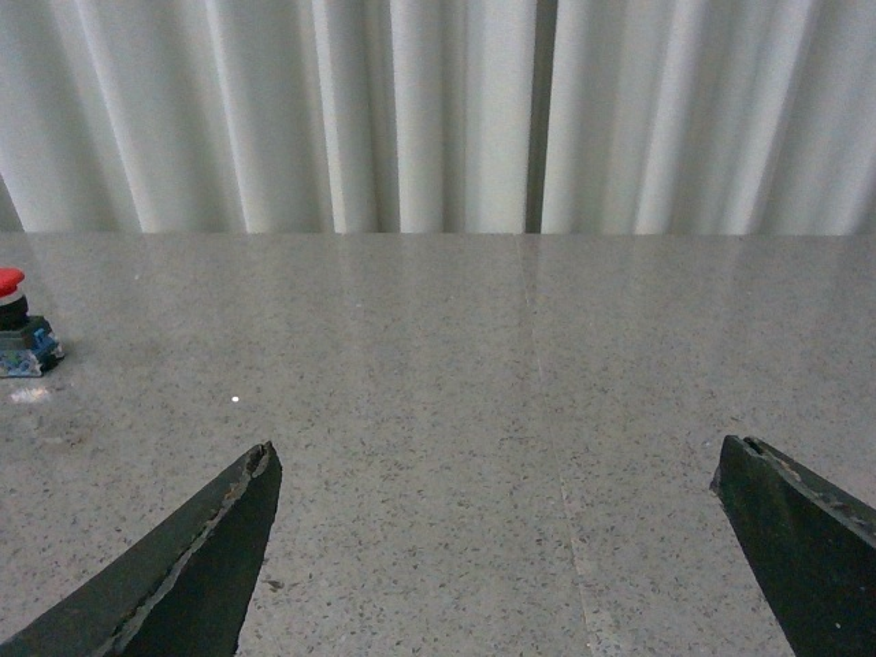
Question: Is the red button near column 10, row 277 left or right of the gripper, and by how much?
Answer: 311 mm left or so.

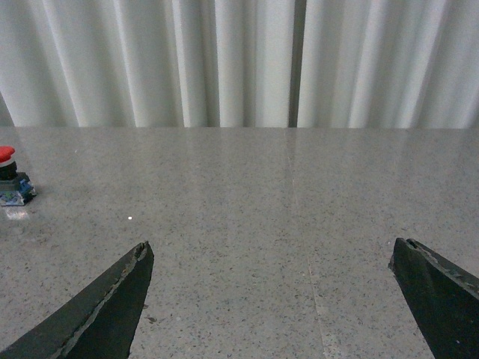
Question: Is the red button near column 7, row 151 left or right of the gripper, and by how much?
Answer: 309 mm left or so.

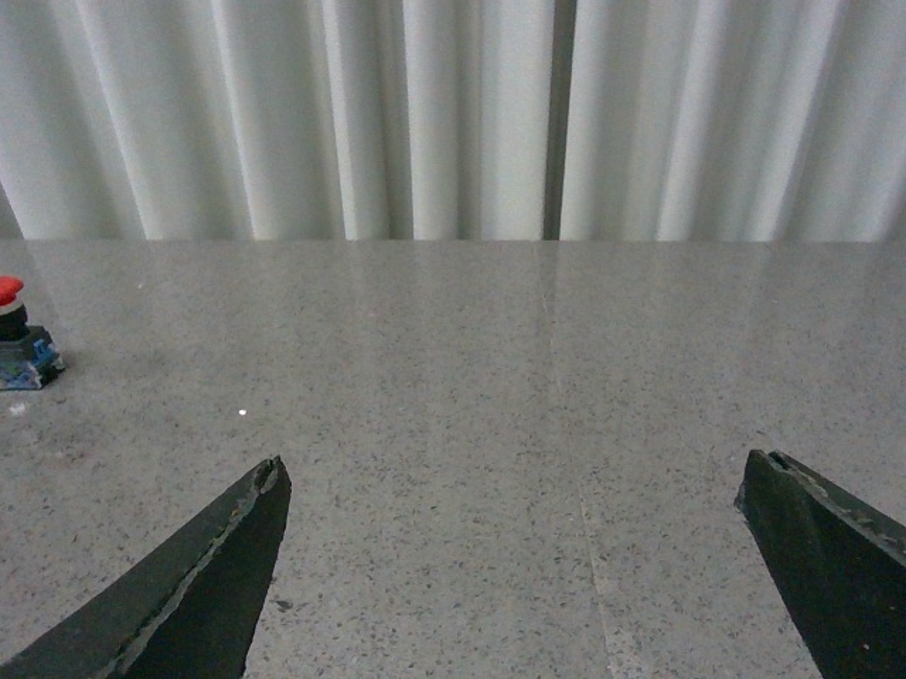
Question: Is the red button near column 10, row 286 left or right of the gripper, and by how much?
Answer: 310 mm left or so.

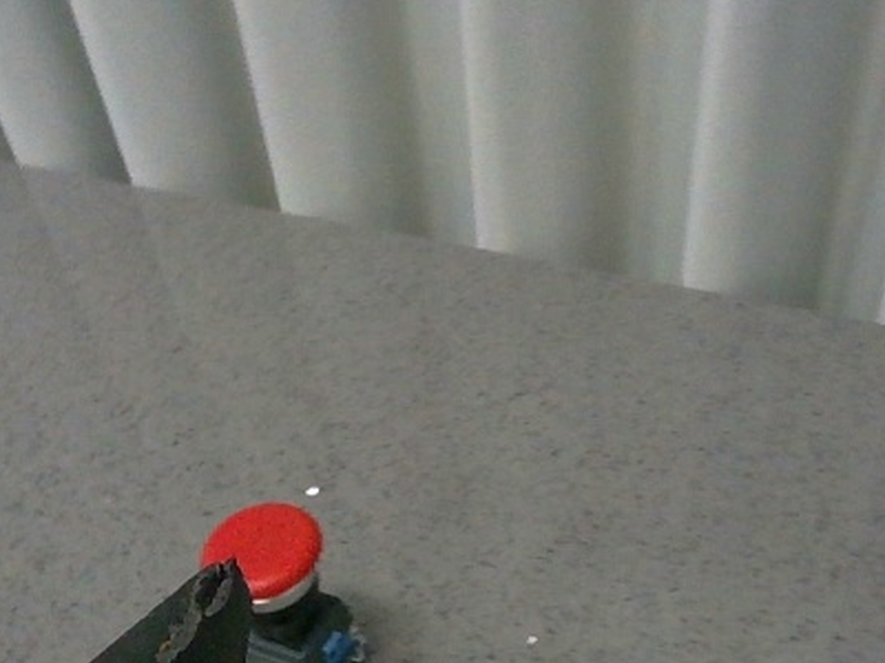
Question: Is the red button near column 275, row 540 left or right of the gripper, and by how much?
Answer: 81 mm left or so.

